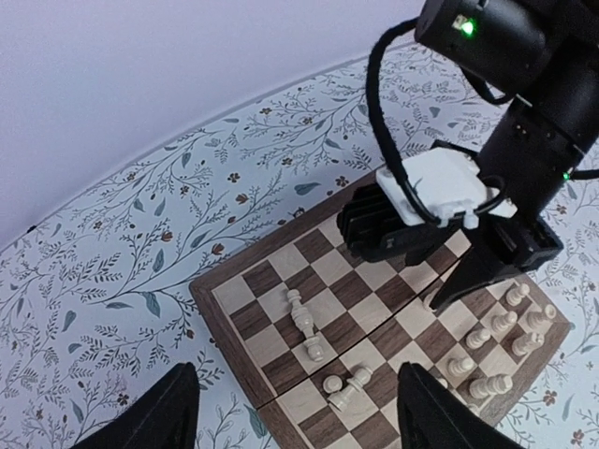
<question>How far does the spot at 75,383 lie from the point of view of this shot? Reply in plain English.</question>
<answer>Approximately 27.2 centimeters.</answer>
<question>Need to know if the spot at 326,427 is further from the camera than the spot at 194,295. True or false?</question>
<answer>false</answer>
<question>How far would I have to move to get from the spot at 194,295 to the spot at 493,285 in a straight line? Reply in plain English.</question>
<answer>Close to 29.8 centimeters.</answer>
<question>Guess how far the spot at 493,285 is from the lens. Reply in plain English.</question>
<answer>27.0 centimeters.</answer>
<question>For the log: distance between the spot at 550,393 and the spot at 326,427? Reply in plain English.</question>
<answer>My estimate is 23.3 centimeters.</answer>
<question>Does the spot at 550,393 sit beyond the 50 centimeters mark from the camera? True or false?</question>
<answer>false</answer>
<question>What is the distance between the spot at 368,398 and the spot at 75,383, measured point to point? Reply in plain English.</question>
<answer>I get 31.9 centimeters.</answer>
<question>Is it the spot at 368,398 or the spot at 334,314 that's farther from the camera? Reply in plain English.</question>
<answer>The spot at 334,314.</answer>
